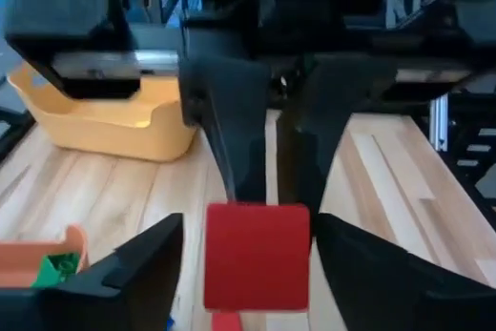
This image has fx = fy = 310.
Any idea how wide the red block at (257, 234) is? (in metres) 0.029
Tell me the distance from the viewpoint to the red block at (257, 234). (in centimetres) 8.9
